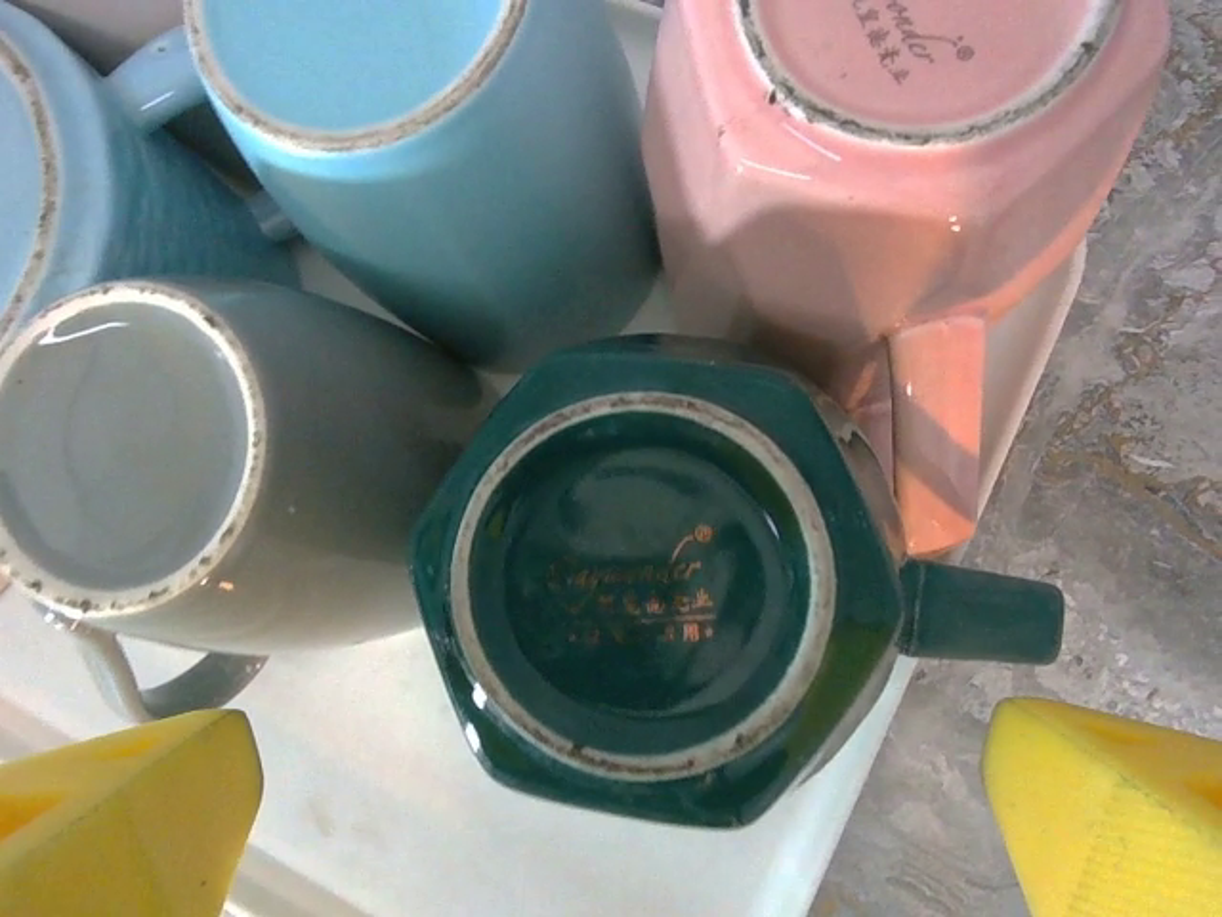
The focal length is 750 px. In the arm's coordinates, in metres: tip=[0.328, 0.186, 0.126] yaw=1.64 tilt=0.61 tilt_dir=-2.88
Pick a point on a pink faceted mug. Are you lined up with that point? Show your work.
Pink faceted mug: at (917, 134)
Going straight down, the gripper lands at: (622, 741)
Gap right in the image ≈ 0.039 m
Gap up in the image ≈ 0.073 m
Image right, in the arm's axes = (cos(yaw), sin(yaw)) = (cos(1.64), sin(1.64)) = (-0.069, 0.998)
Image up, in the arm's axes = (-sin(yaw), cos(yaw)) = (-0.998, -0.069)
Move = gap right · image right + gap up · image up = 0.039 · (-0.069, 0.998) + 0.073 · (-0.998, -0.069) = (-0.076, 0.034) m
New position = tip + move = (0.328, 0.186) + (-0.076, 0.034) = (0.252, 0.220) m
Distance to move = √((-0.076)² + 0.034²) = 0.083 m
Lined up (within 0.02 m)? 0.083 ≥ 0.02, so no
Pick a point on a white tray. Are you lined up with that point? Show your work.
White tray: at (382, 803)
Going straight down, the gripper lands at: (622, 741)
Gap right in the image ≈ -0.082 m
Gap up in the image ≈ -0.041 m
Image right, in the arm's axes = (cos(yaw), sin(yaw)) = (cos(1.64), sin(1.64)) = (-0.069, 0.998)
Image up, in the arm's axes = (-sin(yaw), cos(yaw)) = (-0.998, -0.069)
Move = gap right · image right + gap up · image up = -0.082 · (-0.069, 0.998) + (-0.041) · (-0.998, -0.069) = (0.047, -0.079) m
New position = tip + move = (0.328, 0.186) + (0.047, -0.079) = (0.375, 0.107) m
Distance to move = √(0.047² + (-0.079)²) = 0.092 m
Lined up (within 0.02 m)? 0.092 ≥ 0.02, so no
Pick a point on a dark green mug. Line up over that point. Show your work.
Dark green mug: at (661, 583)
Going straight down, the gripper lands at: (622, 741)
Gap right in the image ≈ 0.006 m
Gap up in the image ≈ 0.020 m
Image right, in the arm's axes = (cos(yaw), sin(yaw)) = (cos(1.64), sin(1.64)) = (-0.069, 0.998)
Image up, in the arm's axes = (-sin(yaw), cos(yaw)) = (-0.998, -0.069)
Move = gap right · image right + gap up · image up = 0.006 · (-0.069, 0.998) + 0.020 · (-0.998, -0.069) = (-0.020, 0.005) m
New position = tip + move = (0.328, 0.186) + (-0.020, 0.005) = (0.308, 0.191) m
Distance to move = √((-0.020)² + 0.005²) = 0.021 m
Lined up before moving (within 0.02 m)? 0.021 ≥ 0.02, so no
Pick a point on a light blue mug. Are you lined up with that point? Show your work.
Light blue mug: at (401, 113)
Going straight down, the gripper lands at: (622, 741)
Gap right in the image ≈ -0.032 m
Gap up in the image ≈ 0.089 m
Image right, in the arm's axes = (cos(yaw), sin(yaw)) = (cos(1.64), sin(1.64)) = (-0.069, 0.998)
Image up, in the arm's axes = (-sin(yaw), cos(yaw)) = (-0.998, -0.069)
Move = gap right · image right + gap up · image up = -0.032 · (-0.069, 0.998) + 0.089 · (-0.998, -0.069) = (-0.087, -0.038) m
New position = tip + move = (0.328, 0.186) + (-0.087, -0.038) = (0.241, 0.148) m
Distance to move = √((-0.087)² + (-0.038)²) = 0.095 m
Lined up (within 0.02 m)? 0.095 ≥ 0.02, so no
